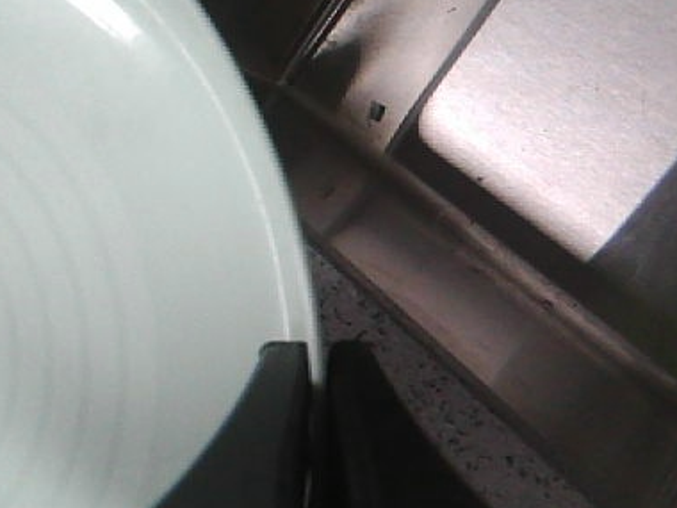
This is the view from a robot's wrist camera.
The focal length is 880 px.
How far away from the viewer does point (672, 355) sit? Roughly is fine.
Roughly 17 inches.
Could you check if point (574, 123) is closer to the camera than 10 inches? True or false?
False.
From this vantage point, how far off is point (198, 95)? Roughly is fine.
Roughly 6 inches.
